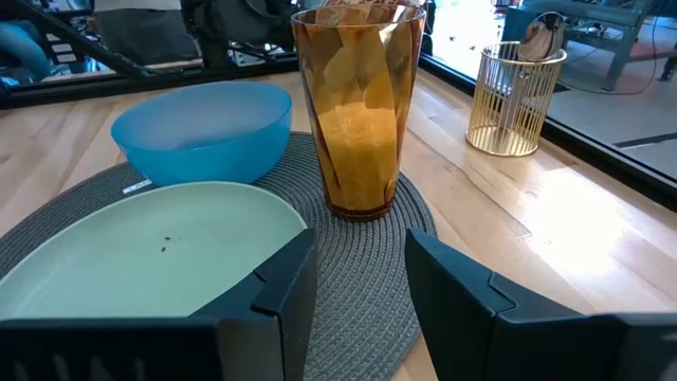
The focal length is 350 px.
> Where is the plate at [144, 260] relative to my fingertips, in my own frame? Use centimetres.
16.2 to the left; 8.8 down; 13.3 forward
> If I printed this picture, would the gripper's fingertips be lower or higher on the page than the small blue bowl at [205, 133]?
lower
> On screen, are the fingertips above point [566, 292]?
yes
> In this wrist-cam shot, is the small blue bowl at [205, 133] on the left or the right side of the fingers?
left
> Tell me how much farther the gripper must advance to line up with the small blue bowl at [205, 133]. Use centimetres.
33.1
